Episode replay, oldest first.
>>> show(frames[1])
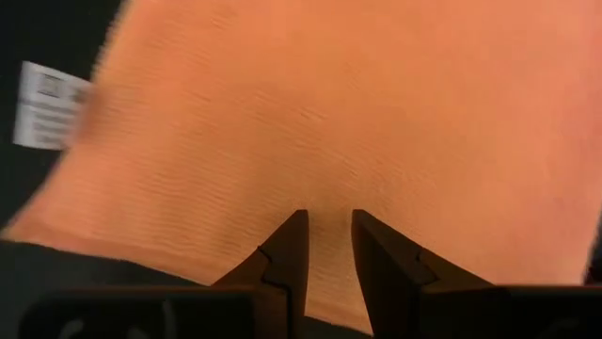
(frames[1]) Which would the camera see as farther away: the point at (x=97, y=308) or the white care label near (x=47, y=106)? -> white care label near (x=47, y=106)
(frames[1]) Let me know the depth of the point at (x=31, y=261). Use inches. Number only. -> 4.1
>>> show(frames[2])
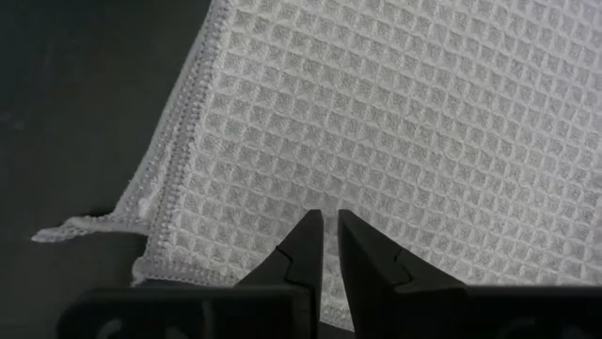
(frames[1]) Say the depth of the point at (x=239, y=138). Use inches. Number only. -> 4.4
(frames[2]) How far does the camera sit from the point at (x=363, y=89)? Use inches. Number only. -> 4.9
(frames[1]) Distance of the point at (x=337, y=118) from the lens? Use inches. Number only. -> 4.6
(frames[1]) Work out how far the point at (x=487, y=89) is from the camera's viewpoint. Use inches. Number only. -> 5.0
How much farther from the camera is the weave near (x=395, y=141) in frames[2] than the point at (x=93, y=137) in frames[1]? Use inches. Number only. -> 0.8
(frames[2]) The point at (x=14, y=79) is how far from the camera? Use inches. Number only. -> 4.3
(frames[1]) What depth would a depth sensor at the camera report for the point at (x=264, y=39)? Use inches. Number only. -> 4.5
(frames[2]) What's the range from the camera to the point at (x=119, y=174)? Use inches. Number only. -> 4.6
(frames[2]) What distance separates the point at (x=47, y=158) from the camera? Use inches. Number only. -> 4.4
